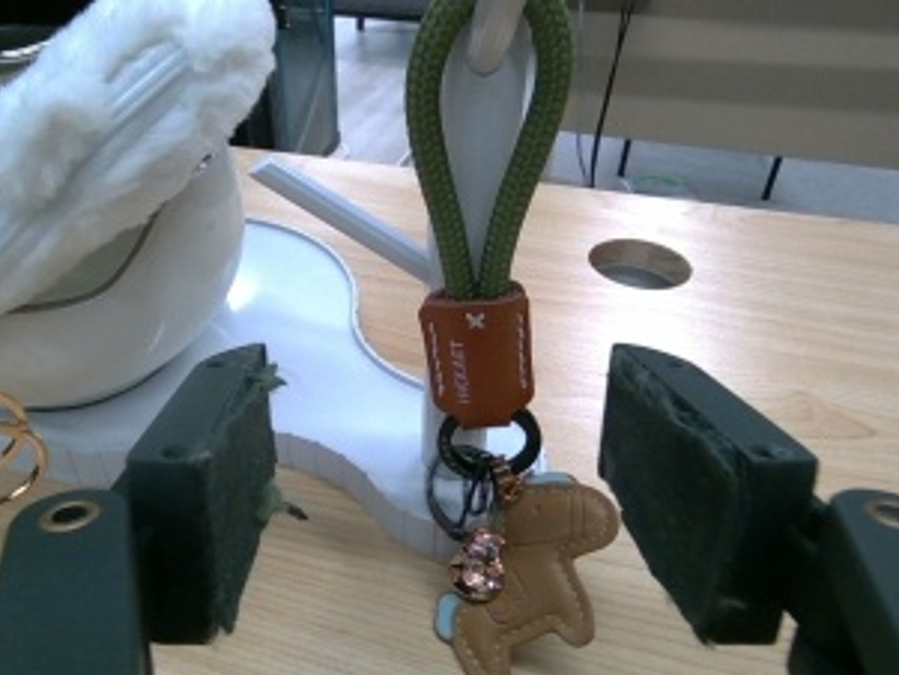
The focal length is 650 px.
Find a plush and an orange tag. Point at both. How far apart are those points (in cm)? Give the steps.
Plush: at (91, 138), depth ≈ 13.0 cm
Orange tag: at (479, 350), depth ≈ 14.6 cm
Difference across the image ≈ 9.1 cm
Depth difference = 14.6 - 13.0 = 1.6 cm
Distance = sqrt(difference across the image^2 + depth difference^2) = sqrt(9.1^2 + 1.6^2) = 9.2 cm
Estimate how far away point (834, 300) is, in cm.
29.8
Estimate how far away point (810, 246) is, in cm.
33.9
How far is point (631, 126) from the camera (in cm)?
133.3
